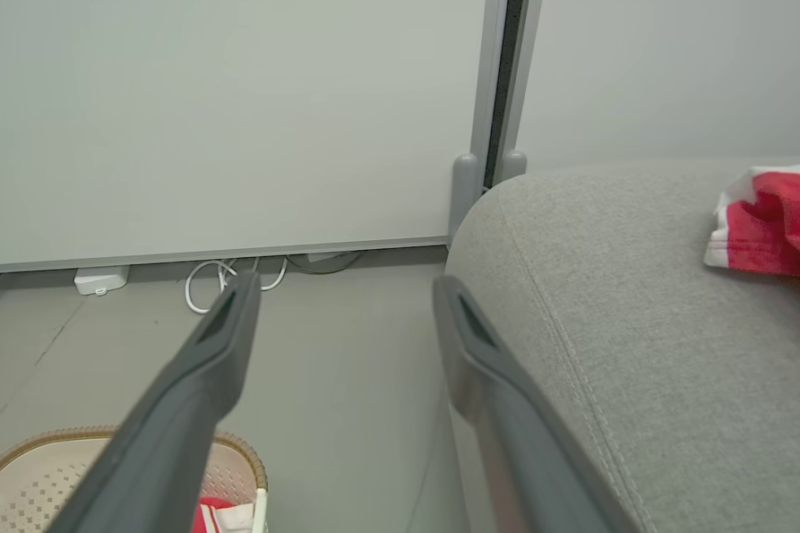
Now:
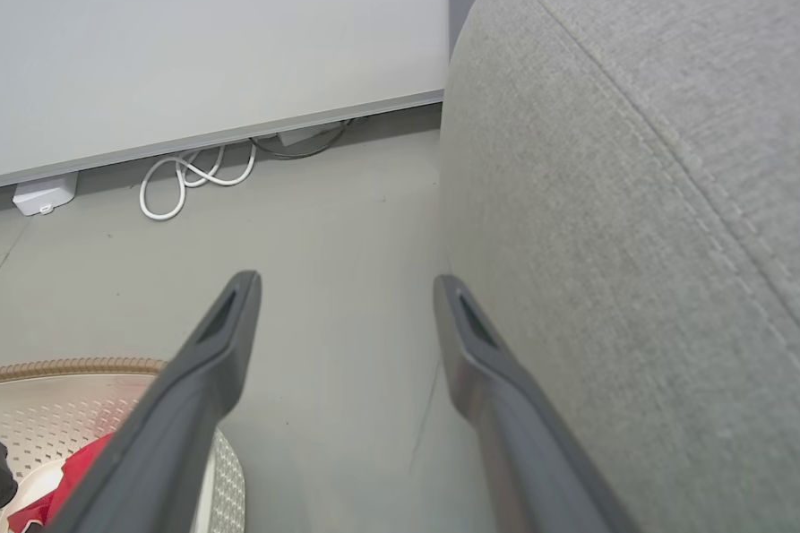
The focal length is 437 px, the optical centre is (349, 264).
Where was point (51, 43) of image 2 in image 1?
[148, 171]
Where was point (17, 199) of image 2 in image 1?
[78, 280]
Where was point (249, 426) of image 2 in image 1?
[276, 504]
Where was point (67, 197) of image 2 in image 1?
[121, 283]
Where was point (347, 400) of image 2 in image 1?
[352, 485]
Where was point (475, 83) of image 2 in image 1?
[469, 269]
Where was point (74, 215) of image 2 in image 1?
[125, 300]
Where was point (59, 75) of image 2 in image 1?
[147, 193]
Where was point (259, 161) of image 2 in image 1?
[289, 273]
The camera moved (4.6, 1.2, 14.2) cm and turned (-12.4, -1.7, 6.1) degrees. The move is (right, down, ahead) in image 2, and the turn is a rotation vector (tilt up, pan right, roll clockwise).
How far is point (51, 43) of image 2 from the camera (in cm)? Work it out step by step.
Same point in image 1: (148, 171)
Lens distortion: too large to triangulate
Depth by eye: about 54.7 cm
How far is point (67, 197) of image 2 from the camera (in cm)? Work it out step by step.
Same point in image 1: (121, 283)
Lens distortion: small
Without the rotation = (121, 283) rotated by (12.4, 1.7, -6.1) degrees = (134, 212)
Disparity in x = 134 - 67 = 67 px
Pixels from centre = 134 - 349 = -215 px
Depth = (focal length * move right - pixels from centre * move ahead) / disparity = (437 * 4.6 - (-215) * 14.2) / 67 = (2010.2 - (-3053)) / 67 = 5063.2 / 67 = 75.6 cm
